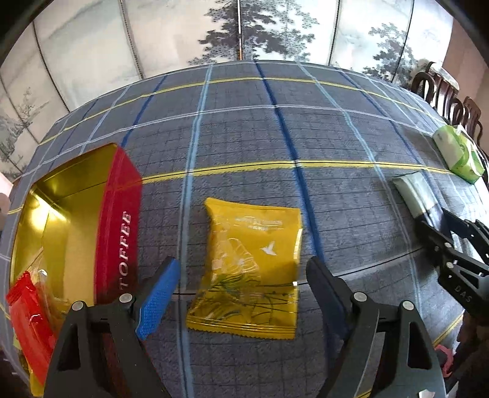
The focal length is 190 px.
Prompt: Exceeds 90mm in width: the yellow snack packet @ 247,294?
Response: nope

